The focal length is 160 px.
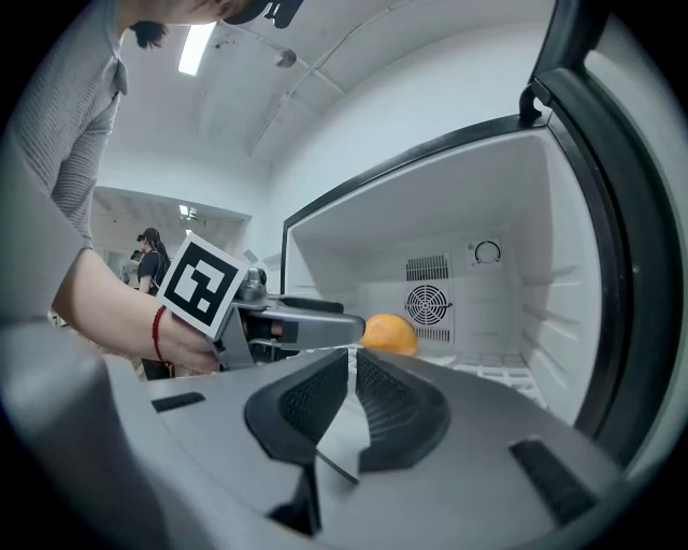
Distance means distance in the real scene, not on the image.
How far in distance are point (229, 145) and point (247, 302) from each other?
9.829 ft

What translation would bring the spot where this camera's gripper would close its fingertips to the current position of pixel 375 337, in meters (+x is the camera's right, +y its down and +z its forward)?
(0.047, 0.039, 0.106)

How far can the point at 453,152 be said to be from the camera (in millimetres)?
112

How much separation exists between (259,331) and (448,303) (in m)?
0.315

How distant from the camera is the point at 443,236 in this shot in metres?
0.297

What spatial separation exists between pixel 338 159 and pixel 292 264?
124.8 cm

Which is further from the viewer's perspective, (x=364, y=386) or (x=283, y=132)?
(x=283, y=132)

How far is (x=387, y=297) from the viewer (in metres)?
0.376

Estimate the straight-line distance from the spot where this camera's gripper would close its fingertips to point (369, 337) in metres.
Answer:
0.123

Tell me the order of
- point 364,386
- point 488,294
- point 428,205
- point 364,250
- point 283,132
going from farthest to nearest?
point 283,132 → point 364,250 → point 488,294 → point 428,205 → point 364,386

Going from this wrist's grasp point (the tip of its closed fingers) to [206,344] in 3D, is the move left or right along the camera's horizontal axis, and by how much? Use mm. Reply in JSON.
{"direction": "left", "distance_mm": 115}

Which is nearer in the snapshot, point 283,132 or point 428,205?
point 428,205

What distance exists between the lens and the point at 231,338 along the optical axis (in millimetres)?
107

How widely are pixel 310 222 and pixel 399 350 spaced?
0.242 metres

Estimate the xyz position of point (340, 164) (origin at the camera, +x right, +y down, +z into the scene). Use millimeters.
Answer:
(-52, -832, 1144)

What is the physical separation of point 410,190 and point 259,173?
2791 millimetres

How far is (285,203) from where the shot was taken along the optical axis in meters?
1.734

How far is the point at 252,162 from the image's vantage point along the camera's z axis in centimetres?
201.9

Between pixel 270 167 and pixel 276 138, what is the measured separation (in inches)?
22.25

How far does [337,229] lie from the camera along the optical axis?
278 millimetres

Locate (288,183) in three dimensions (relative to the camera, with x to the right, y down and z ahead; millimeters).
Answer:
(-693, -1044, 1739)

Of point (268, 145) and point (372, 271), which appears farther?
point (268, 145)

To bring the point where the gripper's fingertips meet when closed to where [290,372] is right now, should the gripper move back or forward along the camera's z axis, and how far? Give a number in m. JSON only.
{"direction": "back", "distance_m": 0.038}

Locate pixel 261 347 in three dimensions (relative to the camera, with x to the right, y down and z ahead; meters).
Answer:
(-0.076, 0.068, 0.127)

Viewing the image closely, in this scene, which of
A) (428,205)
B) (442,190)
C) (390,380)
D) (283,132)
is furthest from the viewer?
(283,132)

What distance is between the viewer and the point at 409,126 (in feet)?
2.492

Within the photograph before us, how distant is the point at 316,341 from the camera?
13.3cm
